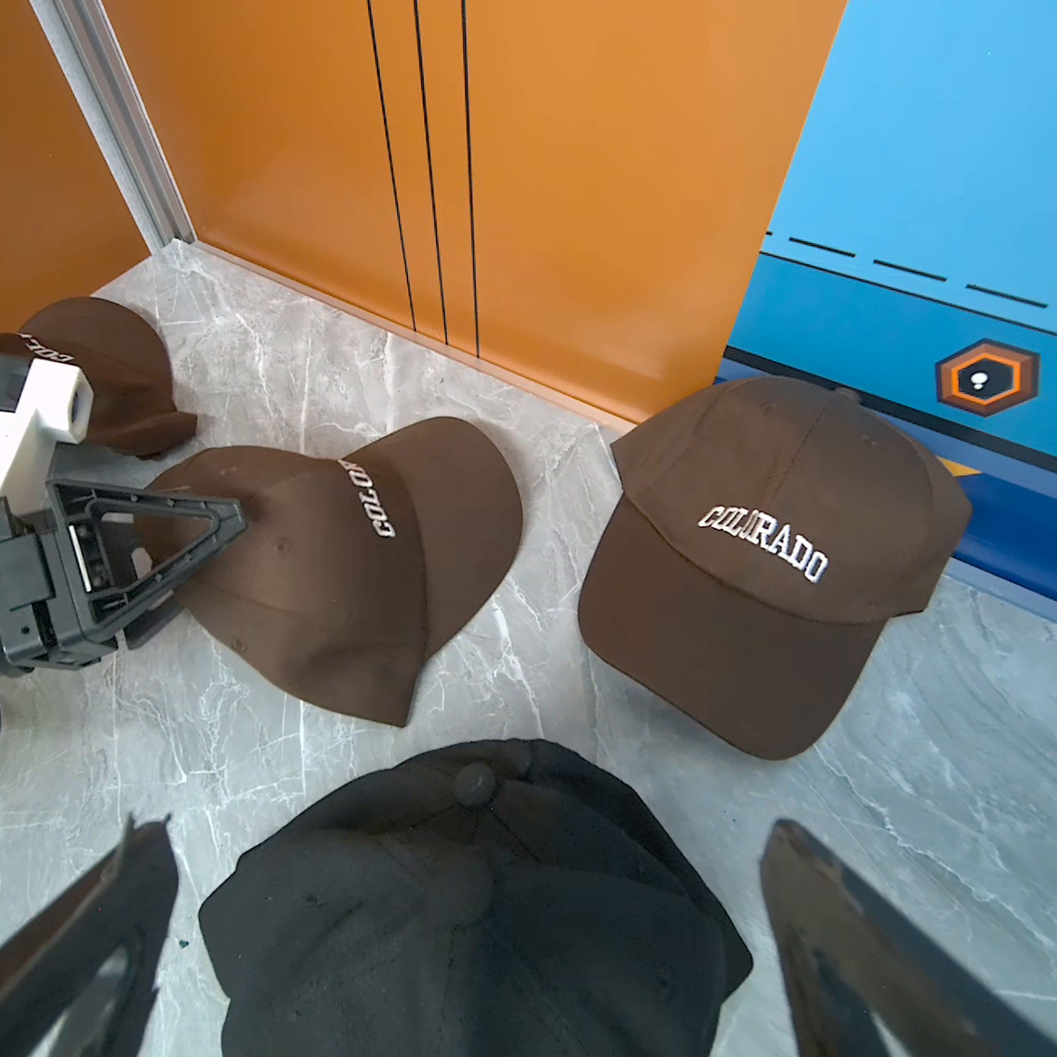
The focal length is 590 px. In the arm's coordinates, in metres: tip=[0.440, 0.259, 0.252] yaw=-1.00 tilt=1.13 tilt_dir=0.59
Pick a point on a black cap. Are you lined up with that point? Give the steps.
Black cap: pixel (481, 908)
Spot straight below the gripper: (481, 915)
Error right in the image ≈ 0.000 m
Error up in the image ≈ 0.001 m
Image right, in the arm's axes = (cos(yaw), sin(yaw)) = (cos(-1.00), sin(-1.00)) = (0.540, -0.841)
Image up, in the arm's axes = (-sin(yaw), cos(yaw)) = (0.841, 0.540)
Move = error right × image right + error up × image up = 0.000 × (0.540, -0.841) + 0.001 × (0.841, 0.540) = (0.001, 0.001) m
Goal = tip + move = (0.440, 0.259) + (0.001, 0.001) = (0.441, 0.260) m
Length of the move = √(0.001² + 0.001²) = 0.001 m
Lined up (within 0.02 m)? 0.001 < 0.02, so yes
